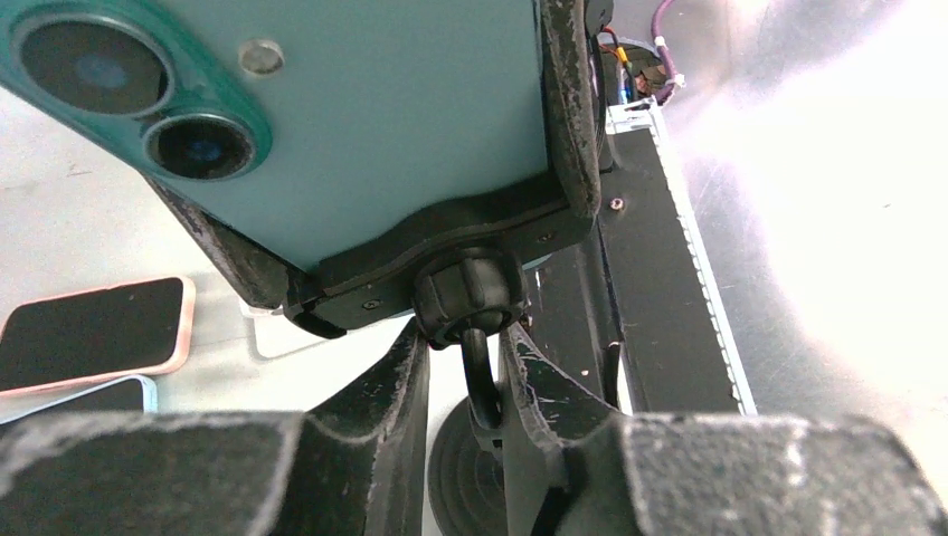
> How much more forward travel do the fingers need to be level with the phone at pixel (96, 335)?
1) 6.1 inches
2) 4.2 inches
2) 4.2 inches
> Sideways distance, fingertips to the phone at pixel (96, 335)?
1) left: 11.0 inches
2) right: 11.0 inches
1) left: 11.0 inches
